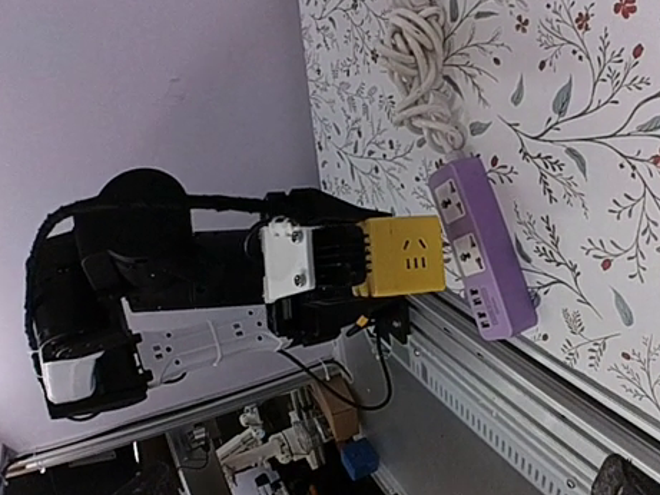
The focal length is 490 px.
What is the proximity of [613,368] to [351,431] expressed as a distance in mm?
730

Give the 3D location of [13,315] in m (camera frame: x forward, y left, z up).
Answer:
(0.709, 0.539, -0.114)

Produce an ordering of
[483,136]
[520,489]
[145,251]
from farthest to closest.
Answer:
[520,489] → [483,136] → [145,251]

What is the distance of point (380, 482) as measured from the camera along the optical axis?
97.9 cm

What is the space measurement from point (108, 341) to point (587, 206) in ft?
1.14

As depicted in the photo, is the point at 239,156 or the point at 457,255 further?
the point at 239,156

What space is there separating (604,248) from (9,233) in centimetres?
79.6

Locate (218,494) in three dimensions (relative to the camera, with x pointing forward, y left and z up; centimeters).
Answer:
(108.7, 28.7, -60.6)

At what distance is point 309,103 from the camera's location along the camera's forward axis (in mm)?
799

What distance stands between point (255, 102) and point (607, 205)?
60.3 cm

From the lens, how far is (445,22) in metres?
0.39

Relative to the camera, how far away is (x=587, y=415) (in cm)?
35.3

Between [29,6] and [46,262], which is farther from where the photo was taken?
[29,6]

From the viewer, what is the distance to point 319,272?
0.28 meters

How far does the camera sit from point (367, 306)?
14.37 inches

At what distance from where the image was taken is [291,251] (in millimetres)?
290

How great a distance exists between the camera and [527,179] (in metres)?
0.36

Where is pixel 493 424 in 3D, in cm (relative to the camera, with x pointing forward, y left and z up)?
(49.1, -17.5, -19.5)

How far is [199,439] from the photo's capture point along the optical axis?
1.11 m

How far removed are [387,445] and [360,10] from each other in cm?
73.0

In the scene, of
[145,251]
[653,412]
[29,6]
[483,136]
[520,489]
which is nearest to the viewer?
[145,251]

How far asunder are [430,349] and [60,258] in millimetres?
436

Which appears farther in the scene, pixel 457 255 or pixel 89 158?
pixel 89 158
